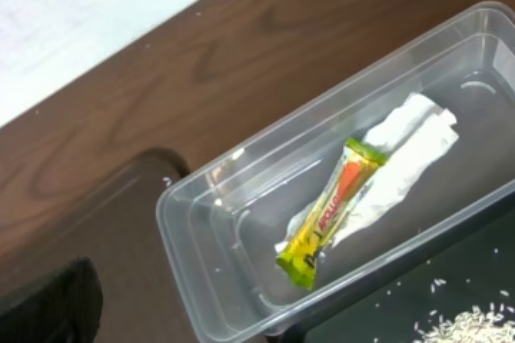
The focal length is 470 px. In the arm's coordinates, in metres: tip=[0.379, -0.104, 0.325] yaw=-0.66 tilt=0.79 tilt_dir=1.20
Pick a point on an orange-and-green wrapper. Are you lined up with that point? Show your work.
Orange-and-green wrapper: pixel (361, 162)
Where the gripper would land, going straight down: (430, 288)
Gap right in the picture: about -0.054 m
Gap up in the picture: about 0.110 m
Picture right, in the arm's axes = (cos(yaw), sin(yaw)) = (cos(-0.66), sin(-0.66)) = (0.790, -0.613)
Picture up, in the arm's axes = (-sin(yaw), cos(yaw)) = (0.613, 0.790)
Move = gap right * picture right + gap up * picture up = -0.054 * (0.790, -0.613) + 0.110 * (0.613, 0.790) = (0.025, 0.120) m
Target = tip + move = (0.379, -0.104) + (0.025, 0.120) = (0.404, 0.016) m
Distance to move = sqrt(0.025^2 + 0.120^2) = 0.123 m
Lined up (within 0.02 m)? 0.123 >= 0.02, so no
